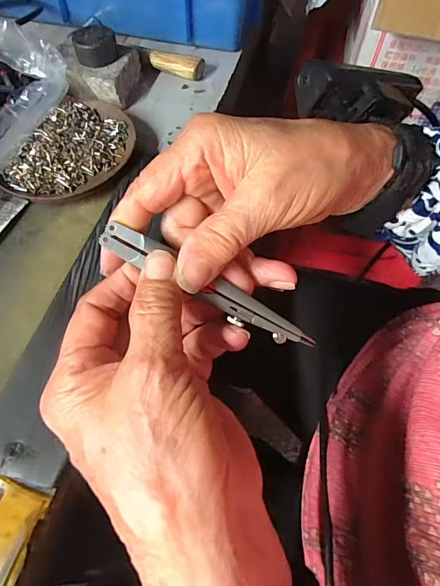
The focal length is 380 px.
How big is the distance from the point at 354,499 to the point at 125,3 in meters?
0.472

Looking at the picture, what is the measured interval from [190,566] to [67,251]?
7.78 inches

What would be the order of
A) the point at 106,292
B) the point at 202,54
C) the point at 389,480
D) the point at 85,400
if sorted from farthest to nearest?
the point at 202,54 → the point at 389,480 → the point at 106,292 → the point at 85,400

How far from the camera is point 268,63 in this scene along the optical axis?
3.767ft

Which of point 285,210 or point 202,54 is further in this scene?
point 202,54

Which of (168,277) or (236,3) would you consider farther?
(236,3)

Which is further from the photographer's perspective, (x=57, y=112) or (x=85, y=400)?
(x=57, y=112)

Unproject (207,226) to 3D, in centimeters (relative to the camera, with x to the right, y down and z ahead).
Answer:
(-0.7, -3.1, 16.6)

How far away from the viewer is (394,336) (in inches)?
13.36

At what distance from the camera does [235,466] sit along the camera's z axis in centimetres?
14.7

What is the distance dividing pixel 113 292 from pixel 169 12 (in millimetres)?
337

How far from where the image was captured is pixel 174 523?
0.125m

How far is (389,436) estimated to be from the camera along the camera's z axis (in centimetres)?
27.8

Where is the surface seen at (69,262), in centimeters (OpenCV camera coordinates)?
(-10.4, -2.4, 25.4)

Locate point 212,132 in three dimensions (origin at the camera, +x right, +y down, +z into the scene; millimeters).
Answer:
(-4, -73, 160)

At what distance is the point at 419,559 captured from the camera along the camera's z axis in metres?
0.207

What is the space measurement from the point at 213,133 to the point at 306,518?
0.267 m

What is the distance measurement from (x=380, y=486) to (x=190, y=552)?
7.16 inches

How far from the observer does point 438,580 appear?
19.0cm

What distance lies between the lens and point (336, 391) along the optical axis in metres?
0.335

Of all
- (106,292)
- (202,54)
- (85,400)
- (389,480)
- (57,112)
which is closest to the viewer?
(85,400)

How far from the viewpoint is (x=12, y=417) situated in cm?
20.1
